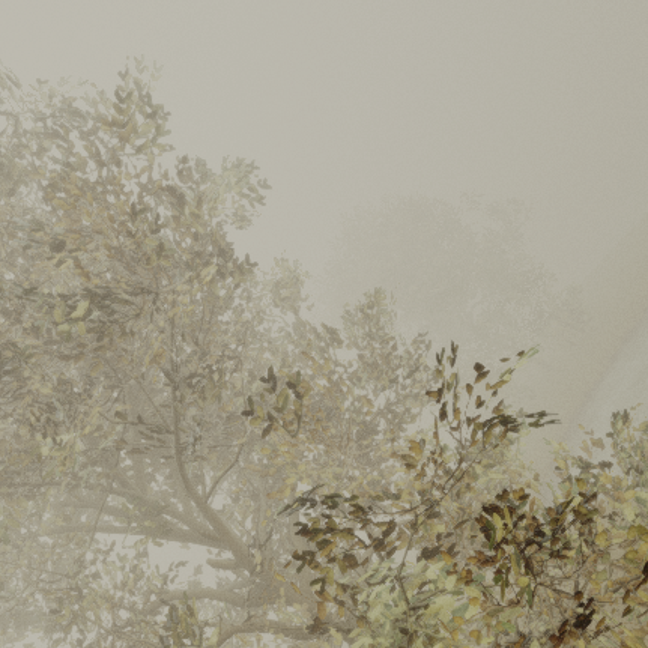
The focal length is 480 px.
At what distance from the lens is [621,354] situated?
25.7 metres

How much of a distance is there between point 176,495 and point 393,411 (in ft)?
13.6

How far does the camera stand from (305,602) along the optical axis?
6.72 m

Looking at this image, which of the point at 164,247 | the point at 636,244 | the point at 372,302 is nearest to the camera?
the point at 164,247

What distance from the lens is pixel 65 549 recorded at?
8.52 metres

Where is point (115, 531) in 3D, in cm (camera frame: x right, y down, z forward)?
(-345, 341, 726)

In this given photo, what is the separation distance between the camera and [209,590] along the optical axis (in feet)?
22.3

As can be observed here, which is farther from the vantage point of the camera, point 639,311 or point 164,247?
point 639,311

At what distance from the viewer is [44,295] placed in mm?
3992

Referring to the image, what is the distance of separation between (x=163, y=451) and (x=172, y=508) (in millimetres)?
931

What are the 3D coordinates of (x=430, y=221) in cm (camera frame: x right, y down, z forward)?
(665, -636, 3288)

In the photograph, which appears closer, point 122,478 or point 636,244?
point 122,478

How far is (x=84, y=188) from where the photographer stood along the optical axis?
5.11 meters

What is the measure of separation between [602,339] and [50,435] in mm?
30763

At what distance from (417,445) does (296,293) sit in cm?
806

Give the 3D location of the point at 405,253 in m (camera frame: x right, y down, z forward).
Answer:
(5.30, -4.59, 34.19)

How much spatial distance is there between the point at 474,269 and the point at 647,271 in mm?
9449

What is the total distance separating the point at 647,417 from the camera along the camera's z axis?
722 inches

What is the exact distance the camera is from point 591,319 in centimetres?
3234

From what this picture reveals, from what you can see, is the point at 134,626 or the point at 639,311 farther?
the point at 639,311

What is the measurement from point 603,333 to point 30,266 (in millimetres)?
31179

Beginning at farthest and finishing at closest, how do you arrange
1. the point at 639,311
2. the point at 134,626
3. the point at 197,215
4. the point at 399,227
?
the point at 399,227 → the point at 639,311 → the point at 134,626 → the point at 197,215
